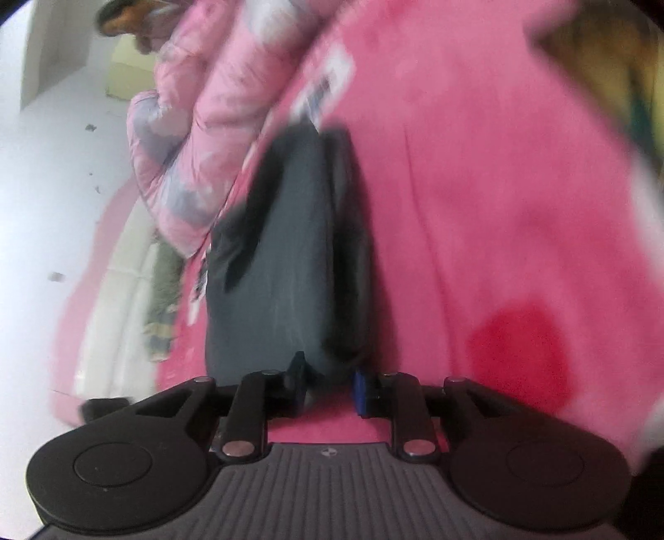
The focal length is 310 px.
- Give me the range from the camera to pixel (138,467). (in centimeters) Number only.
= 4.2
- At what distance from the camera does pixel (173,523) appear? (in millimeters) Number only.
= 32
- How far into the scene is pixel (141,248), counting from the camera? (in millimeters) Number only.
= 1376
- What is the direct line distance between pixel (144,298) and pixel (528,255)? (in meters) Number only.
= 1.524
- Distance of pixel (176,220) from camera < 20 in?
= no
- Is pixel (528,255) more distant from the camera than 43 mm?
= yes
